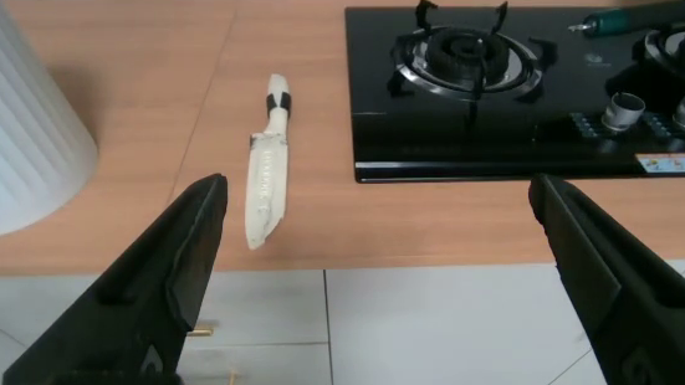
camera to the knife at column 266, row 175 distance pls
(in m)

roughly 0.390 m

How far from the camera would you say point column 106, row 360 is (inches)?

roughly 2.6 in

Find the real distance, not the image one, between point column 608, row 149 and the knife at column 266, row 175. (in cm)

roughly 36.4 cm

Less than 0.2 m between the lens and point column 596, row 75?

no

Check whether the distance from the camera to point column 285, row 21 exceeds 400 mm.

yes

